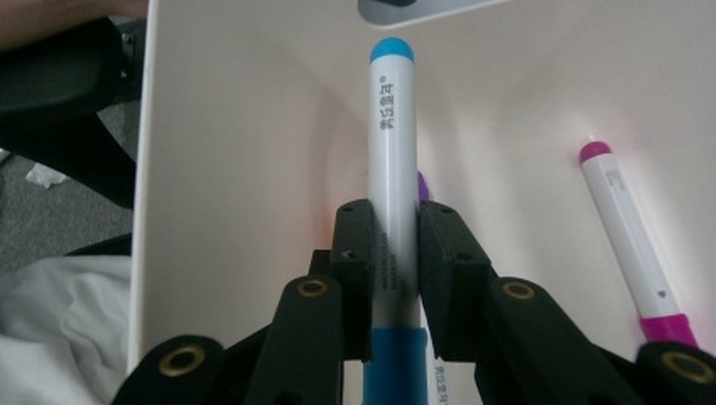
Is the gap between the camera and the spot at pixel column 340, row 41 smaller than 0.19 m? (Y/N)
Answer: Y
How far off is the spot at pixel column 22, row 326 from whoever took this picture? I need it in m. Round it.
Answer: 0.31 m
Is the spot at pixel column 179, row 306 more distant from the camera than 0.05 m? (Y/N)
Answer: Y
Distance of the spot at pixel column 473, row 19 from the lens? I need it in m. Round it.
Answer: 0.15 m
